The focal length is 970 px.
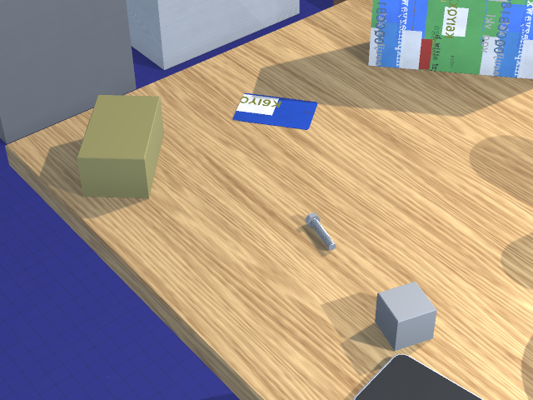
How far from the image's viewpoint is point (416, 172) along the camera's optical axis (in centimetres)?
99.3

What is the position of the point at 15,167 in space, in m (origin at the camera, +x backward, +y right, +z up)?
(-1.043, -0.271, 0.035)

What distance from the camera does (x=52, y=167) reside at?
1.006 m

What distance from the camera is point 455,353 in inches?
31.79

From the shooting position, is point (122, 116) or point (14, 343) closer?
point (122, 116)

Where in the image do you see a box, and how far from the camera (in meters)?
(121, 147), 0.948 meters

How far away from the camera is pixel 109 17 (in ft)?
8.560

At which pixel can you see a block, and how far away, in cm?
(405,316), 79.1 cm

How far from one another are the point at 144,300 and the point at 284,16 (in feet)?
7.557

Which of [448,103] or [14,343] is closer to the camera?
[448,103]

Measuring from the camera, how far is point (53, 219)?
7.781ft

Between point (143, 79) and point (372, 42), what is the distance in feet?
5.885

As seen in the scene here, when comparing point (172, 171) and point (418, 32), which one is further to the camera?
point (418, 32)

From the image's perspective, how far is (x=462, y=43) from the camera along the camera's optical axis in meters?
1.108

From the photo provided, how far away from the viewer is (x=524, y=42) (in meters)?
1.094

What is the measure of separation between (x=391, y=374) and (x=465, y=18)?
477mm

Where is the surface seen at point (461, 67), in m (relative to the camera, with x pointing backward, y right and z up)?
(-1.128, 0.228, 0.155)

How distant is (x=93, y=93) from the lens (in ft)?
8.885

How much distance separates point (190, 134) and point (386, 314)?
34.7 centimetres
